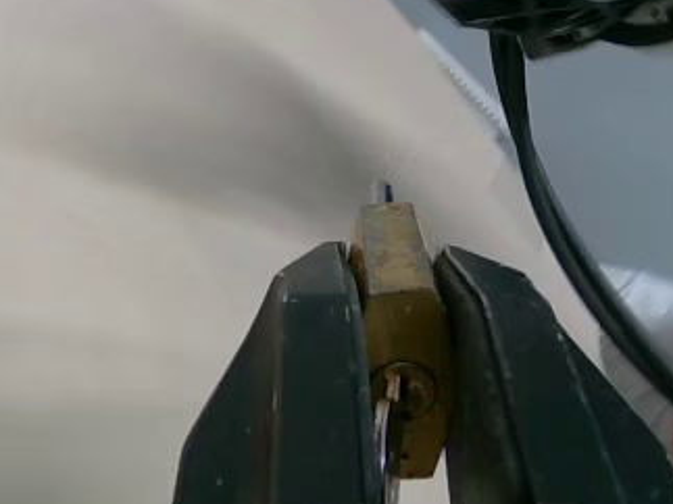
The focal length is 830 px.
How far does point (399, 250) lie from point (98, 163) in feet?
0.47

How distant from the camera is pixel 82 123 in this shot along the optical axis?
226mm

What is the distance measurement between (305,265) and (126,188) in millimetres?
144

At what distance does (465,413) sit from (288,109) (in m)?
0.29

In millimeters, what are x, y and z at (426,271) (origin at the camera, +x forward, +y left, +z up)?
(91, -10, -2)

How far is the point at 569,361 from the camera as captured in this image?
7.4 cm

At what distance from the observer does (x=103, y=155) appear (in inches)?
8.82

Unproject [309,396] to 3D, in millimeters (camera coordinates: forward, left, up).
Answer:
(69, 2, -12)

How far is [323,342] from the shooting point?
0.07 meters

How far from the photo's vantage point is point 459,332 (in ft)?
0.28

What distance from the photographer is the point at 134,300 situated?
196 millimetres

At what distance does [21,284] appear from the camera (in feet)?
0.56

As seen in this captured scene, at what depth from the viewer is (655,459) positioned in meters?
0.07

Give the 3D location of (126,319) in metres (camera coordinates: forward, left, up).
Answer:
(0.189, 0.048, -0.016)

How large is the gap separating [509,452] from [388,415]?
2.3cm

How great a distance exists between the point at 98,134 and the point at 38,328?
79 mm

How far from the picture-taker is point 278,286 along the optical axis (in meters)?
0.09

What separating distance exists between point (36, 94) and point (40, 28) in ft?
0.11
